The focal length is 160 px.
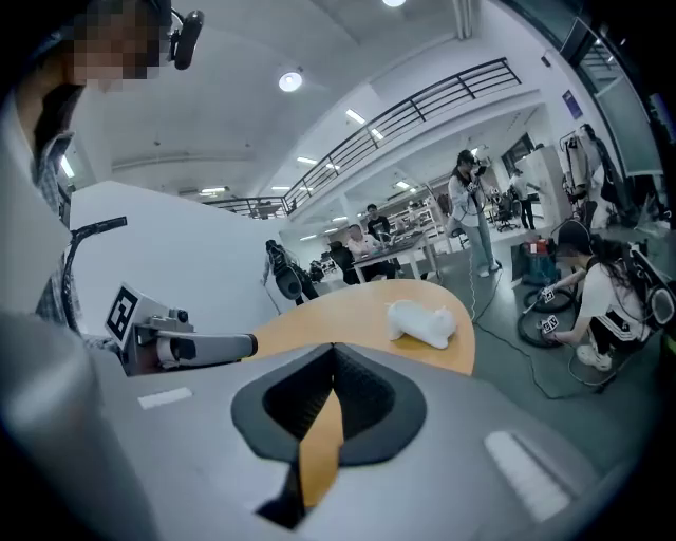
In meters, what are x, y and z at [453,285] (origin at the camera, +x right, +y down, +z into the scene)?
(1.458, 0.242, 1.769)

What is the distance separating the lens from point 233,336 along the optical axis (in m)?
0.131

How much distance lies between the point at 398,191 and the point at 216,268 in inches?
210.85

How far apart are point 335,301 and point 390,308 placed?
1.615 feet

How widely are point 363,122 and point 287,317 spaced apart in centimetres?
566.3

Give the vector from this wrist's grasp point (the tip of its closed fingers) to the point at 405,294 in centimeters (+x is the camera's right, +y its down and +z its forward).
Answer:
(25.4, 5.0, 46.1)

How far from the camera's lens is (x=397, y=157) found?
289.1 cm

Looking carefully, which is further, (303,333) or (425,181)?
(425,181)

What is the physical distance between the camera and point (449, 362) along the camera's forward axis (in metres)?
0.220

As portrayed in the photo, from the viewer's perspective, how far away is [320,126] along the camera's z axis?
12.688 feet

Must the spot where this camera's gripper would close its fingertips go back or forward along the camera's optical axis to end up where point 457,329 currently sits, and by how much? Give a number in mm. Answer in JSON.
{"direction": "forward", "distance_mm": 172}

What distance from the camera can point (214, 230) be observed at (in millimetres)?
2523

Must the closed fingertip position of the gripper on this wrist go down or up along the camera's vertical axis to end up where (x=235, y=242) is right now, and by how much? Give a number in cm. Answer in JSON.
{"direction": "up", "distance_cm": 54.1}

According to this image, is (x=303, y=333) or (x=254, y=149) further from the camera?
(x=254, y=149)

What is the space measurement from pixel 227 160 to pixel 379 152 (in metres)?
4.676

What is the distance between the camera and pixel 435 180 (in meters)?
4.500

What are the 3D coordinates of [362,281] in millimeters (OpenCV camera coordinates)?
(292, 181, 1939)

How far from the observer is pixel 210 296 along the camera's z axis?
6.818ft

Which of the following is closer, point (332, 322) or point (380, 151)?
point (332, 322)

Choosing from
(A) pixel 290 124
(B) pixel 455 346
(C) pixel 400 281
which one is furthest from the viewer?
(A) pixel 290 124

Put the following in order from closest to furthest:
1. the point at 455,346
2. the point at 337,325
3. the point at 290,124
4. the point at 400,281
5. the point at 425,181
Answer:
the point at 455,346 → the point at 337,325 → the point at 400,281 → the point at 290,124 → the point at 425,181

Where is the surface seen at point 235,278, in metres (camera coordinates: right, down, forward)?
(-1.872, 0.208, 2.571)

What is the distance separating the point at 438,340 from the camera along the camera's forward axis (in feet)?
0.878

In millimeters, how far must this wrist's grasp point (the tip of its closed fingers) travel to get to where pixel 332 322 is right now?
524

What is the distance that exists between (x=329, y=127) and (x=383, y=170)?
2.444 meters

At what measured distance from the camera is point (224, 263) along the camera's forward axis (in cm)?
250.0

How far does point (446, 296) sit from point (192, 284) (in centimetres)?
291.8
